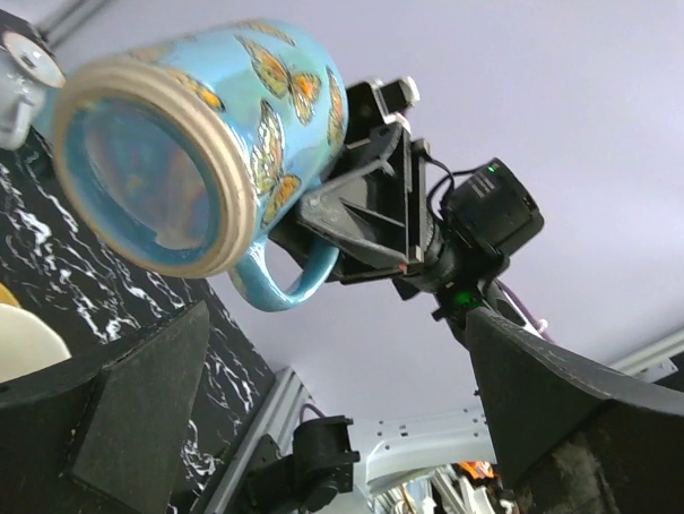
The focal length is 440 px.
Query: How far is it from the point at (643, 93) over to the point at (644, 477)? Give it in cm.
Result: 80.3cm.
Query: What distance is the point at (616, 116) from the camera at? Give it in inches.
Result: 27.3in.
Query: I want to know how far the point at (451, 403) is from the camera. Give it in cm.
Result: 86.1cm.
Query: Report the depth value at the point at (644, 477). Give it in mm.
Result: 62mm.
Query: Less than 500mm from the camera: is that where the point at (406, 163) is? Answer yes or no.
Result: Yes.
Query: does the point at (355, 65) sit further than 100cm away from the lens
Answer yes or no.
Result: No.
